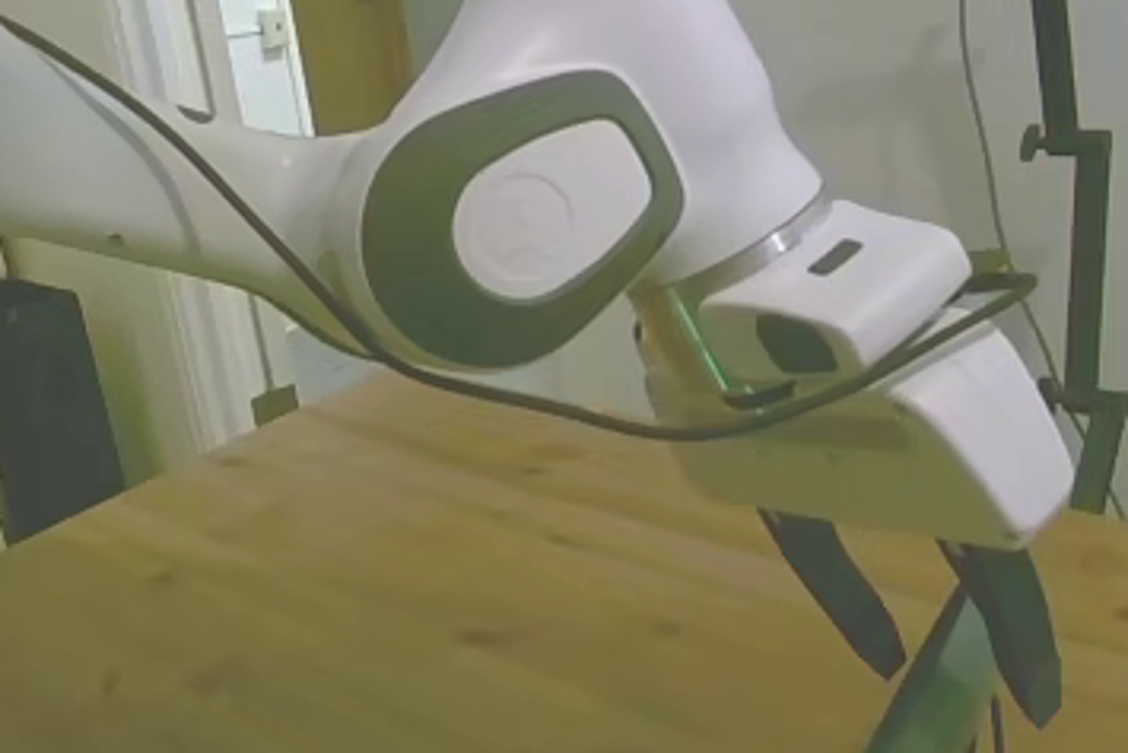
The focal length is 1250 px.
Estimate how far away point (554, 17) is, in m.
0.422
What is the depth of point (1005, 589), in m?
0.457
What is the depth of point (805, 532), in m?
0.537
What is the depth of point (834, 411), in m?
0.459
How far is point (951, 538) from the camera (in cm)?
45.2
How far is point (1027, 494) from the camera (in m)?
0.408
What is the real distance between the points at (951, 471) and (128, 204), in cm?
30.6
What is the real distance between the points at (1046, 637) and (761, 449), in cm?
12.7
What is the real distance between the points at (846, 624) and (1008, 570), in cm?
11.2
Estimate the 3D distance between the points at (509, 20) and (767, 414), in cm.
19.0
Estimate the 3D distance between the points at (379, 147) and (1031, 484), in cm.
23.9
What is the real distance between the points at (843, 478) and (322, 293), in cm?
20.7
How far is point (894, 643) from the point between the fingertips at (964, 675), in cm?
4.1
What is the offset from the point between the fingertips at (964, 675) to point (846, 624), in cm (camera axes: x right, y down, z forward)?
-4.2, -1.1, 3.1
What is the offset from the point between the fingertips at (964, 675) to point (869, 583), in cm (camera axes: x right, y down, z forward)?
-3.2, -2.9, 3.2
